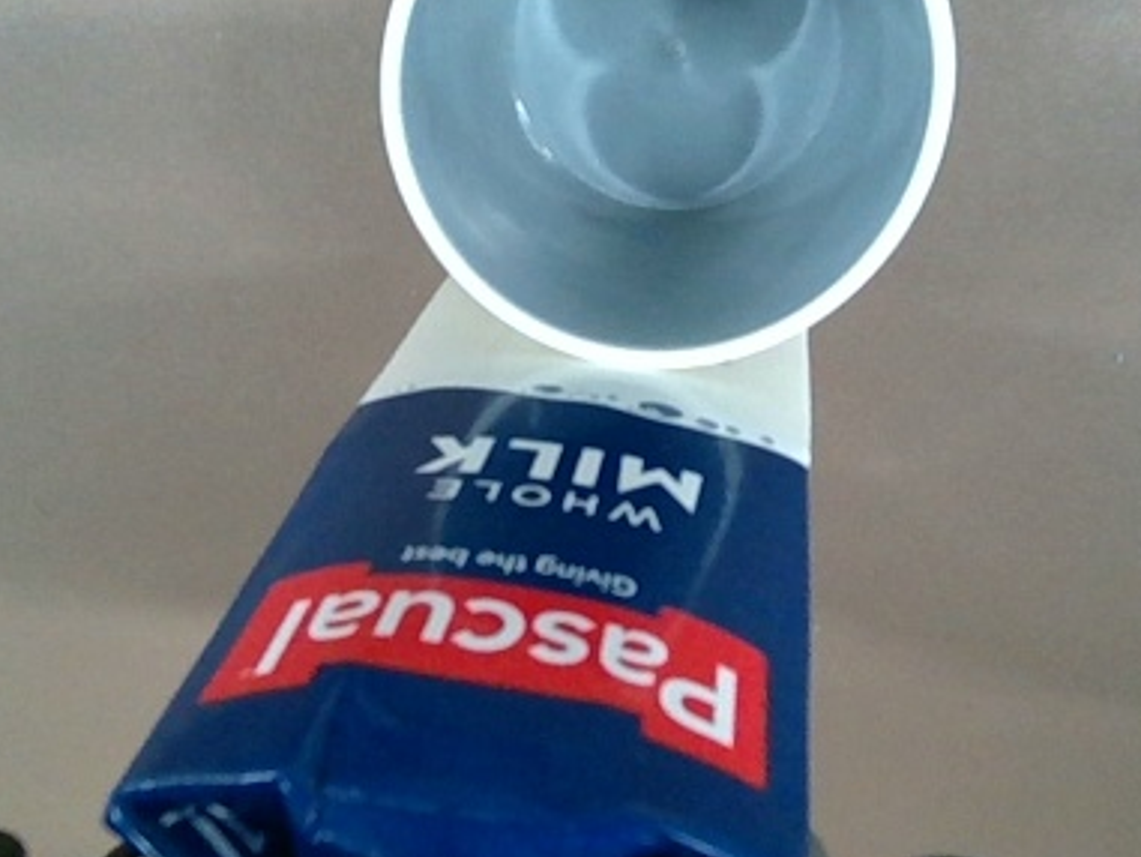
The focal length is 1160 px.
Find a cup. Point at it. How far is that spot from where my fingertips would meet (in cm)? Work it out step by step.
Where the fingertips would meet: pixel (523, 802), depth ~ 16.4 cm
Cup: pixel (669, 43), depth ~ 24.8 cm
Forward = object depth - fingertip depth = 24.8 - 16.4 = 8.4 cm
Right of the fingertips ~ 2.6 cm
Down from the fingertips ~ -13.1 cm
Straight-line distance = sqrt(forward**2 + right**2 + down**2) = sqrt(8.4**2 + 2.6**2 + (-13.1)**2) = 15.8 cm
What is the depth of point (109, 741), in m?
0.332
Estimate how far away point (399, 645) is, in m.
0.105
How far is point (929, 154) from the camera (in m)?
0.163
